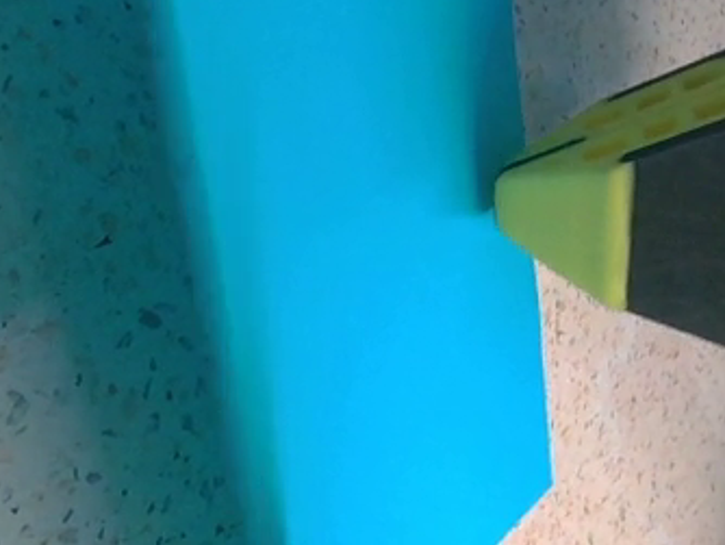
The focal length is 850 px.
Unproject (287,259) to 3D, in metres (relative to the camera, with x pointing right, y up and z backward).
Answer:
(-0.014, 0.002, -0.159)

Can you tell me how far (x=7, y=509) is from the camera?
12.4 cm

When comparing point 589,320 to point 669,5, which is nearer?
point 589,320

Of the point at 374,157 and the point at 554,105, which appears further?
the point at 554,105

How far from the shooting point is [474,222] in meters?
0.211

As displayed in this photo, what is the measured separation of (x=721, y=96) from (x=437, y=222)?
66mm

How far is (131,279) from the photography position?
0.453 ft

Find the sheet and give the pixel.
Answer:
[339,220]

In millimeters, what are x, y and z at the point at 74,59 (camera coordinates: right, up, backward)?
(-44, 32, -126)

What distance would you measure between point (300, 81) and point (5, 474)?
8.7cm

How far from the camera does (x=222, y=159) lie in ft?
0.479

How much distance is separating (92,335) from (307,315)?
45mm

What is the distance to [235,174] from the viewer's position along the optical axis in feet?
0.487

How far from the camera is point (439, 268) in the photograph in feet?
0.654

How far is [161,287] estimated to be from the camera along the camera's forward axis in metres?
0.143

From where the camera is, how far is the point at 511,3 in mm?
219

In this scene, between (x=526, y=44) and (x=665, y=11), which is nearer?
(x=526, y=44)

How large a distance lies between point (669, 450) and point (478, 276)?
179 mm
